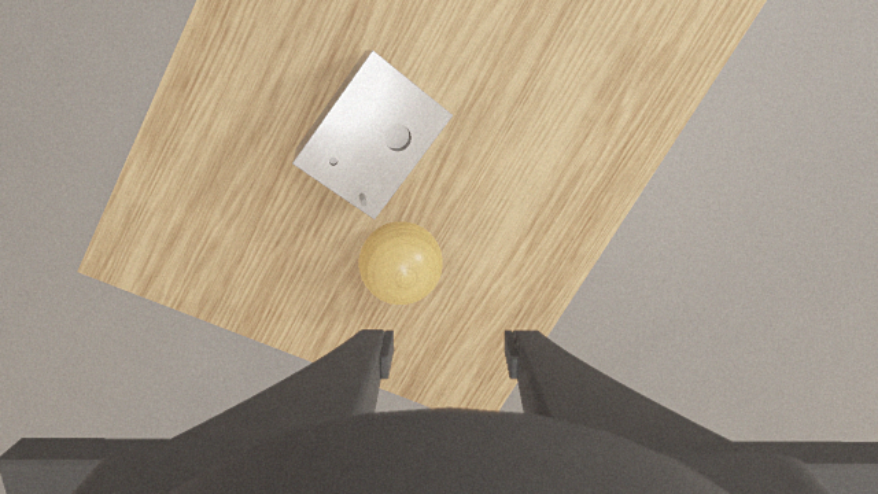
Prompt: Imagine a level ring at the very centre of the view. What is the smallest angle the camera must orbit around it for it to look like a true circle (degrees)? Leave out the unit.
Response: 22

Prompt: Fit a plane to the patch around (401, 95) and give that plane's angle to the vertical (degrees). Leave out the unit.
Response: 90

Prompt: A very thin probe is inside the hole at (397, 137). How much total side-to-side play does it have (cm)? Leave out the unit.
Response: 1.9

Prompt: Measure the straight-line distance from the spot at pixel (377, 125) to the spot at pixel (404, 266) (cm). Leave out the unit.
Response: 10.5

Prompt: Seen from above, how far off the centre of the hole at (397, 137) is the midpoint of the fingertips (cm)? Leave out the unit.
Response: 2.3

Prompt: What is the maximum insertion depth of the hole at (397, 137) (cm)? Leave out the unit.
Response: 1.2

